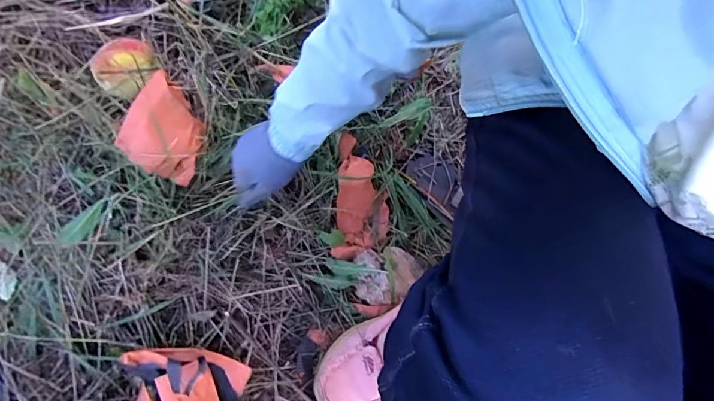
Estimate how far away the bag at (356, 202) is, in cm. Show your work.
Opposite edges: (350, 133), (340, 259)
Real size ≈ 19.1 cm
Size in pixels = √((350 − 340)² + (259 − 133)²) = 126 px
Focal length ≈ 410 px
Depth = focal length × real size / size in pixels = 410 × 19.1 / 126 = 62.2 cm
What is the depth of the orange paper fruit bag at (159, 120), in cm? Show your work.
Opposite edges: (181, 88), (141, 168)
Real size ≈ 11.7 cm
Size in pixels = √((181 − 141)² + (168 − 88)²) = 89 px
Depth = focal length × real size / size in pixels = 410 × 11.7 / 89 = 53.9 cm
